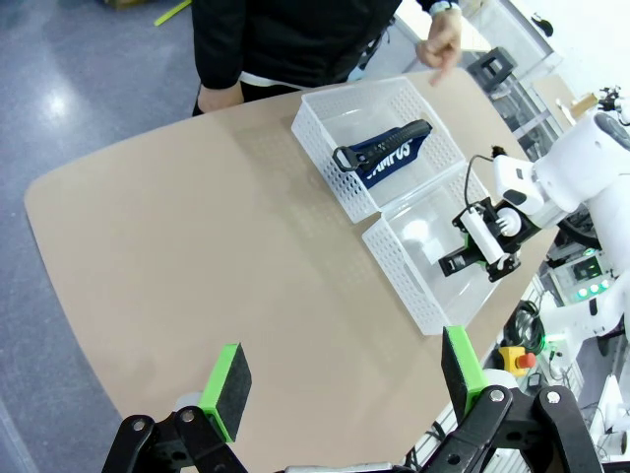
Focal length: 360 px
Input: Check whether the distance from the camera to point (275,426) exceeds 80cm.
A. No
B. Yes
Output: A
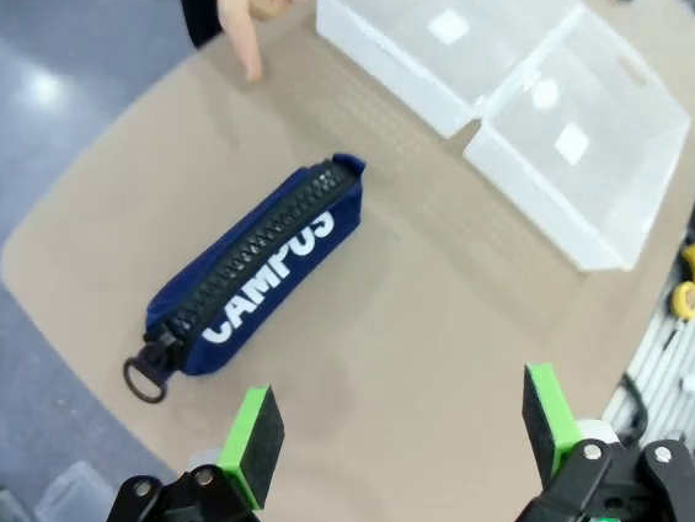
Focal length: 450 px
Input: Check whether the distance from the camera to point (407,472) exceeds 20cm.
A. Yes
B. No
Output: A
